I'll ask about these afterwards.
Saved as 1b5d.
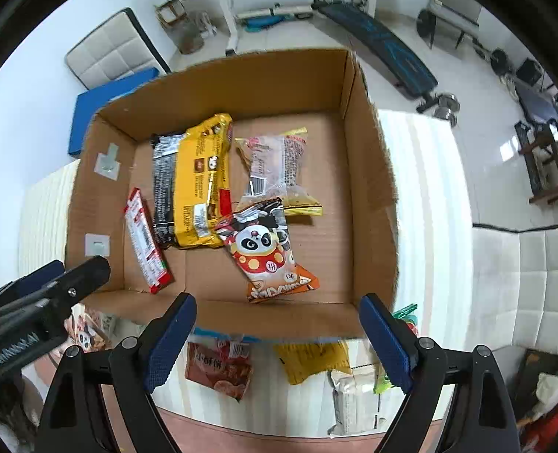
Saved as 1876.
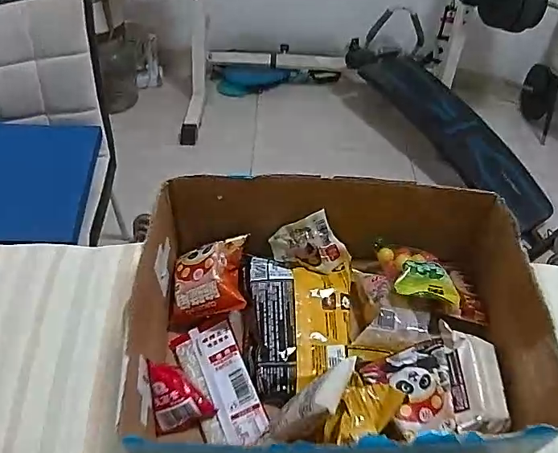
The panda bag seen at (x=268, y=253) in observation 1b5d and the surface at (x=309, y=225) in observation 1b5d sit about 6.2 centimetres from each other.
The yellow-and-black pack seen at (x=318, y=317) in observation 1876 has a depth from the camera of 39.7 centimetres.
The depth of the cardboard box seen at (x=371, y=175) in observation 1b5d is 18.1 centimetres.
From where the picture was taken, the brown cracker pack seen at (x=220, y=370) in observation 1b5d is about 24.2 centimetres away.
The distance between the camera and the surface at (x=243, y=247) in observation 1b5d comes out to 22.3 centimetres.
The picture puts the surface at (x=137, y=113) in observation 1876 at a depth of 202.4 centimetres.
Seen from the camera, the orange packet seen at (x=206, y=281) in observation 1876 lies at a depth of 39.4 centimetres.
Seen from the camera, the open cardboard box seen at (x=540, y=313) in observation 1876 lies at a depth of 34.2 centimetres.
